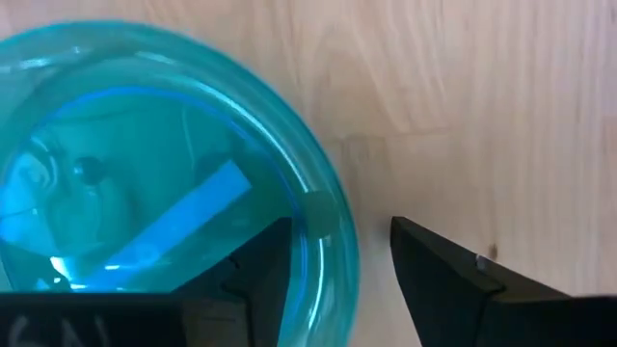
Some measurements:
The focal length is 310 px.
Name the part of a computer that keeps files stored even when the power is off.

The storage drive, such as an SSD or hard disk

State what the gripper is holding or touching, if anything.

The gripper's open fingers are positioned around the rim of a translucent teal dish, but they don't appear to be gripping it firmly.

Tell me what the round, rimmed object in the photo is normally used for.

It looks like a plate or shallow dish, which is normally used for holding or serving food.

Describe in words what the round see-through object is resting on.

The round see-through object is resting on a light wooden surface.

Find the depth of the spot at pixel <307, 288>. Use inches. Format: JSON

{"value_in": 4.6}

